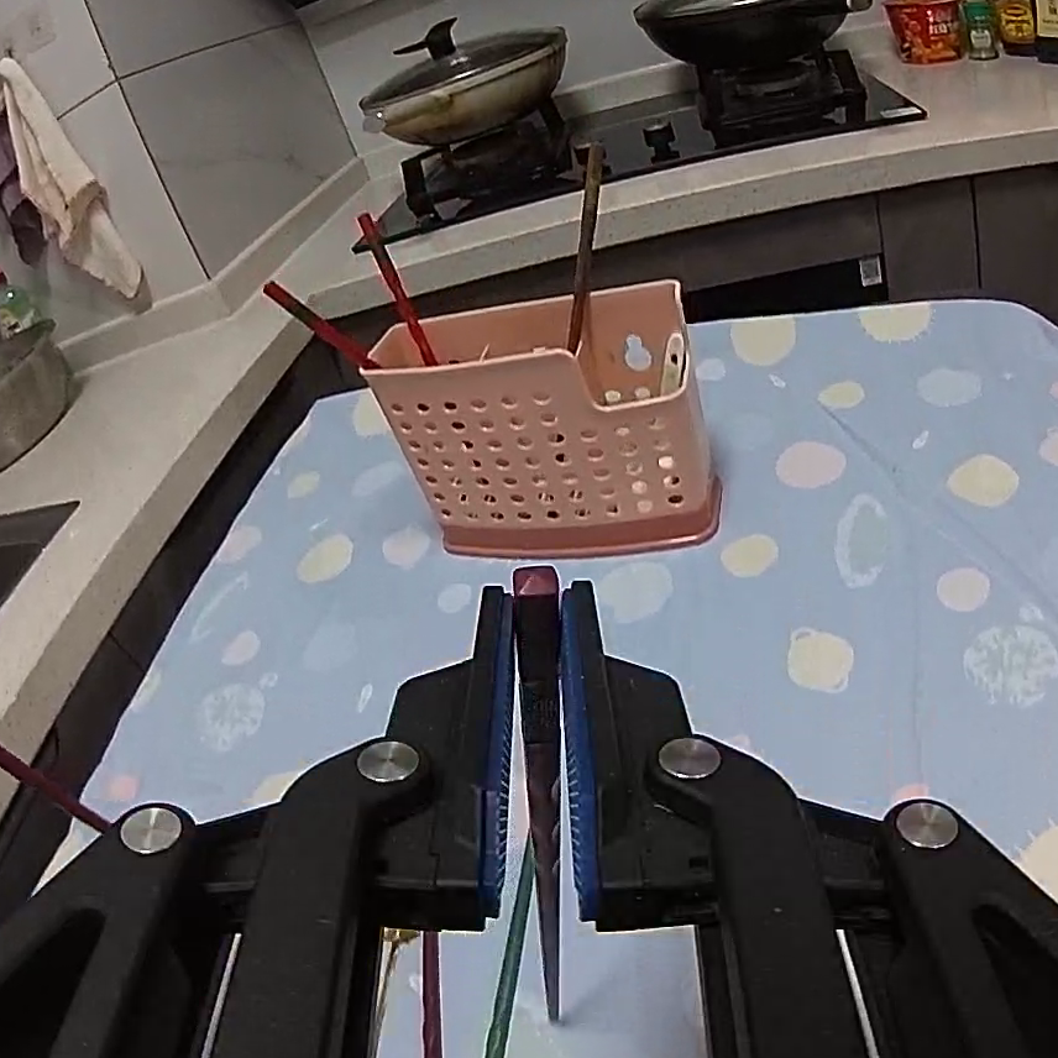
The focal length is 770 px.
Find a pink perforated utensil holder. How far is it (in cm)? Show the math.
Position in the image: (538, 448)
Opposite edges: (519, 303), (564, 557)
Apparent span = sqrt((564 - 519)**2 + (557 - 303)**2) = 258 px
True span ~ 15.9 cm
Distance from the camera = focal length * true span / apparent span = 770 * 15.9 / 258 = 47.5 cm
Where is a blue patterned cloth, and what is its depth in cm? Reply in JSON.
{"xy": [951, 587], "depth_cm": 35.4}
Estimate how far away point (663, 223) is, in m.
0.80
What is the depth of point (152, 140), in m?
0.84
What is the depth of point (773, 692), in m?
0.34
